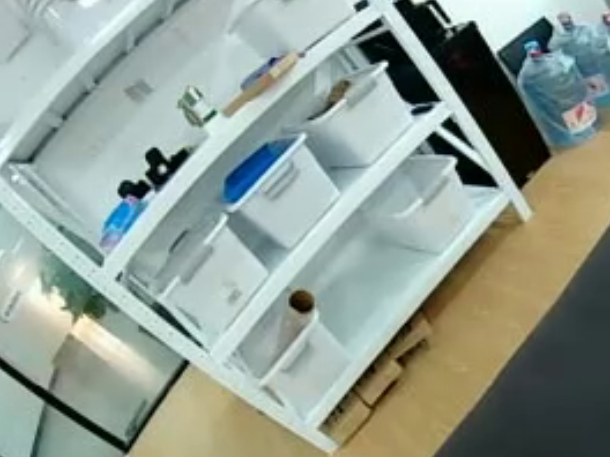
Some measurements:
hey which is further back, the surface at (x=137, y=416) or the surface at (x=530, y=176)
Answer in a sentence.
Of the surface at (x=137, y=416) and the surface at (x=530, y=176), the one with the larger depth is the surface at (x=137, y=416).

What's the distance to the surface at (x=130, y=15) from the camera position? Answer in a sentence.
The surface at (x=130, y=15) is at a depth of 4.1 feet.

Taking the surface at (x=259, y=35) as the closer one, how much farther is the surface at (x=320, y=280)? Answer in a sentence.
Seen from the camera, the surface at (x=320, y=280) lies further off than the surface at (x=259, y=35) by about 1.8 feet.

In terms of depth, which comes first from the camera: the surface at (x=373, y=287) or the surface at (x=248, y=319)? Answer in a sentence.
Depth-wise, of the surface at (x=373, y=287) and the surface at (x=248, y=319), the nearer is the surface at (x=248, y=319).

